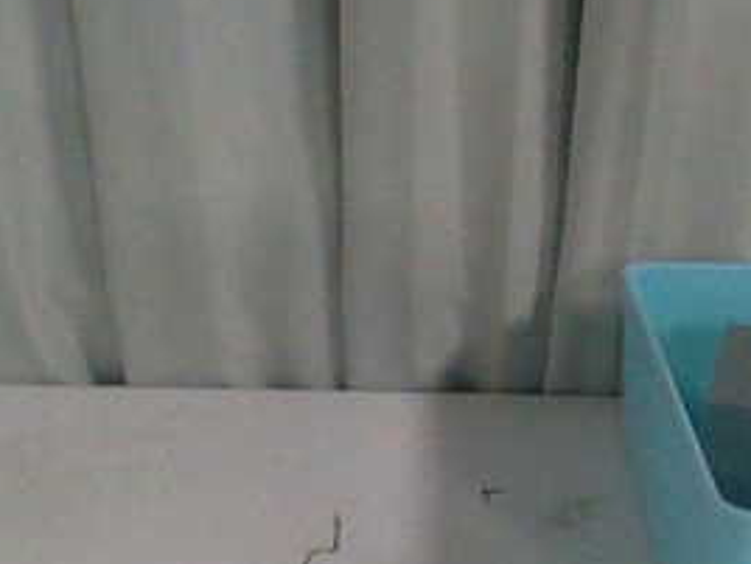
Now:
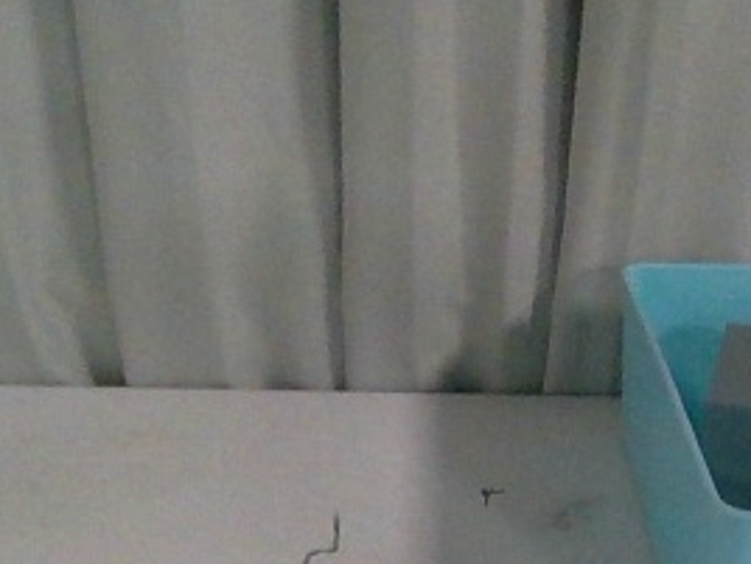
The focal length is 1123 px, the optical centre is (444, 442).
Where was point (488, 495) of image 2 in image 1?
[490, 494]
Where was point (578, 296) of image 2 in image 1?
[578, 295]
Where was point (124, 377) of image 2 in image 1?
[124, 376]
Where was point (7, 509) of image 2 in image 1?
[6, 508]
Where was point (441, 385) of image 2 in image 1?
[441, 385]
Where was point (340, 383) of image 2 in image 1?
[340, 382]
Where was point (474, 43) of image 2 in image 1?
[475, 43]
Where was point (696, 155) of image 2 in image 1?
[696, 155]
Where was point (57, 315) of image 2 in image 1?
[57, 315]
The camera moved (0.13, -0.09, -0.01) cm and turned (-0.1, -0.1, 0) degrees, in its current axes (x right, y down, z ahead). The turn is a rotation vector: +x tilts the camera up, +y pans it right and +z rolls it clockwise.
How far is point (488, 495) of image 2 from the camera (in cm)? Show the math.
Same point in image 1: (490, 494)
Lens distortion: small
Corrected for the turn = (490, 494) rotated by (0.1, 0.1, 0) degrees = (492, 492)
Parallax in x = 492 - 488 = 4 px, too small to triangulate
Depth ≈ 58.9 cm
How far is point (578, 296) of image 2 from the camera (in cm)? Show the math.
Same point in image 1: (578, 295)
Lens distortion: small
Corrected for the turn = (578, 295) rotated by (0.1, 0.1, 0) degrees = (580, 293)
Parallax in y = 293 - 296 = -3 px, too small to triangulate
Depth ≈ 63.6 cm
